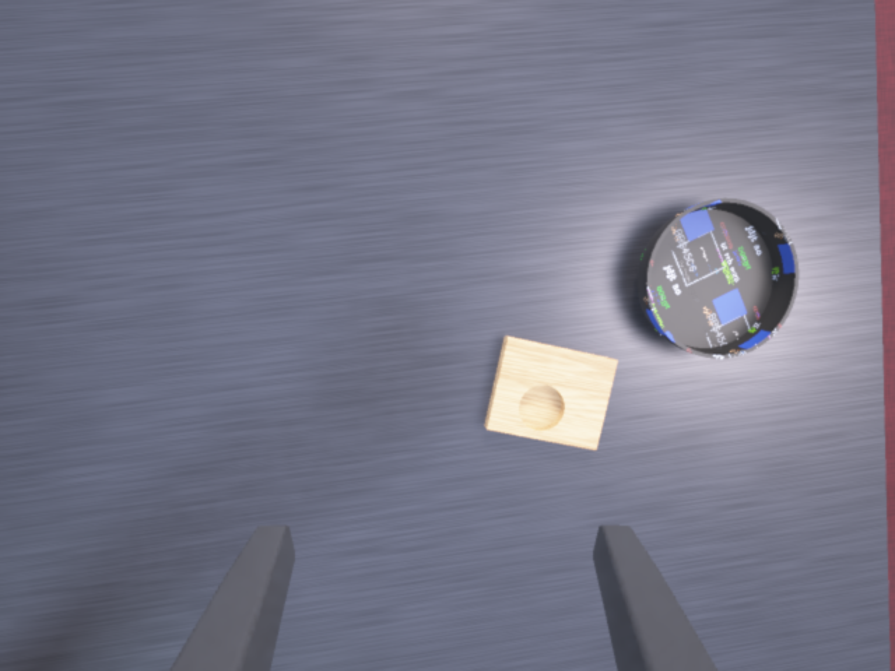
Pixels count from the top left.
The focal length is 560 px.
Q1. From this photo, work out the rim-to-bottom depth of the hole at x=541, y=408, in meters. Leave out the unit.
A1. 0.009

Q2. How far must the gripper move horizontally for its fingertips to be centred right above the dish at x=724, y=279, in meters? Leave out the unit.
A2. 0.209

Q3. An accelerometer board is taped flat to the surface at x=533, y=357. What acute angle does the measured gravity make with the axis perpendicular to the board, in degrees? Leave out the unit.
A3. 0

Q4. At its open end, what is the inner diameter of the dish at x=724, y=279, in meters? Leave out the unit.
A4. 0.098

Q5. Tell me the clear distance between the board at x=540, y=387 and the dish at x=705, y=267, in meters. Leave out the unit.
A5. 0.032

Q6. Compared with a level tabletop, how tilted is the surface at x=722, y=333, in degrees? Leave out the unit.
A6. 0

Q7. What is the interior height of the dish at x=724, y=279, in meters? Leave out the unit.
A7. 0.019

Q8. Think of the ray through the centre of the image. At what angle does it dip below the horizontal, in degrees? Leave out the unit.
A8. 82

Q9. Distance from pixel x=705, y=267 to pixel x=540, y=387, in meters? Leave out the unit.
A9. 0.137

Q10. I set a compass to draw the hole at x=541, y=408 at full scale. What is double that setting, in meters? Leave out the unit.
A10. 0.031

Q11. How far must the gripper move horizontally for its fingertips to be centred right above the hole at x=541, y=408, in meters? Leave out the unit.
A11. 0.090

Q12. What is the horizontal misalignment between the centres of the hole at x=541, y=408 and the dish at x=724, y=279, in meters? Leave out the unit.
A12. 0.142

